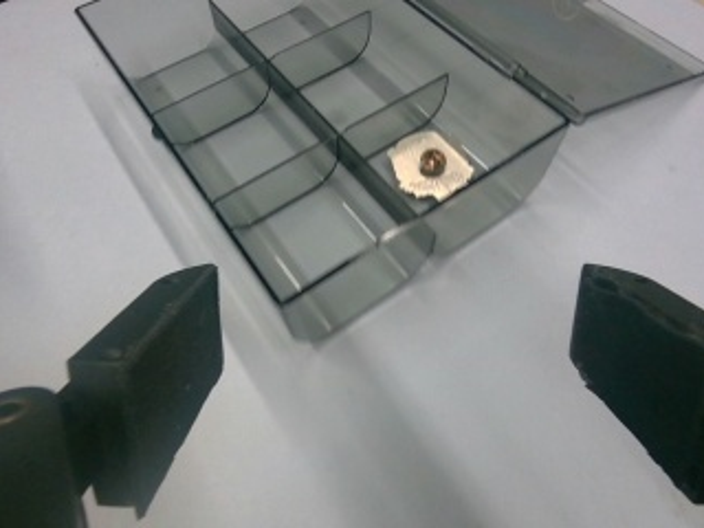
- What's the 3D distance the spot at pixel (520, 401) to the box located at (311, 210) in metres? Reply in plain English.
- My estimate is 0.111 m.
- What's the 3D distance the spot at pixel (368, 34) to the spot at pixel (656, 38) in metres? Reply in plain English.
- My estimate is 0.154 m.
- What's the 3D distance the spot at pixel (36, 29) to the spot at pixel (551, 135) in metres? Reply in plain English.
- My estimate is 0.295 m.
- What's the 3D distance the spot at pixel (97, 410) to the spot at pixel (144, 381) in metres? Reply in plain English.
- My estimate is 0.007 m.
- Is the spot at pixel (551, 135) farther from the camera than the box located at (311, 210)? Return a boolean.
- false
- Depth ordering question: the spot at pixel (144, 381) in front of the spot at pixel (520, 401) relative to the camera? Return a boolean.
- true
- Check whether the spot at pixel (36, 29) lies at a greater depth than the spot at pixel (97, 410). Return a boolean.
- true
- Depth reading at the spot at pixel (368, 34) in metres? Reply in plain English.
- Maybe 0.242 m.
